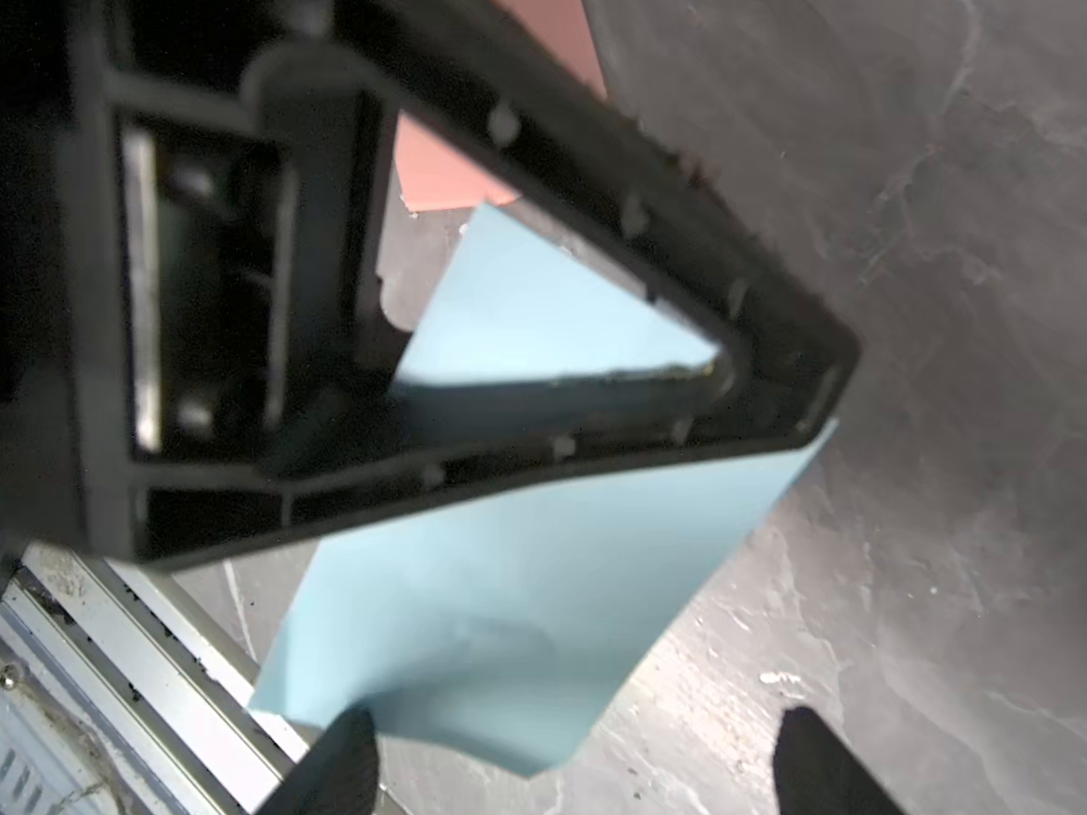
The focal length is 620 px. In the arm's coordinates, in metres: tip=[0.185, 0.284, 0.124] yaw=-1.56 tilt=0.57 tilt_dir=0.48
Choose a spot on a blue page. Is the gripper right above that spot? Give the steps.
Blue page: pixel (476, 617)
Going straight down, the gripper lands at: (563, 732)
Offset right in the image ≈ -0.010 m
Offset up in the image ≈ 0.020 m
Image right, in the arm's axes = (cos(yaw), sin(yaw)) = (cos(-1.56), sin(-1.56)) = (0.011, -1.000)
Image up, in the arm's axes = (-sin(yaw), cos(yaw)) = (1.000, 0.011)
Move = offset right · image right + offset up · image up = -0.010 · (0.011, -1.000) + 0.020 · (1.000, 0.011) = (0.020, 0.010) m
Goal = tip + move = (0.185, 0.284) + (0.020, 0.010) = (0.205, 0.294) m
Length of the move = √(0.020² + 0.010²) = 0.022 m
Lined up (within 0.02 m)? 0.022 ≥ 0.02, so no
